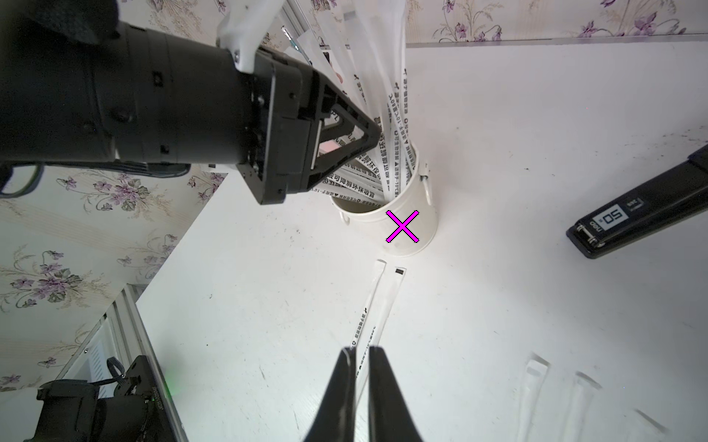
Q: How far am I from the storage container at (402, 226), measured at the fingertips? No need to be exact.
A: 170 mm
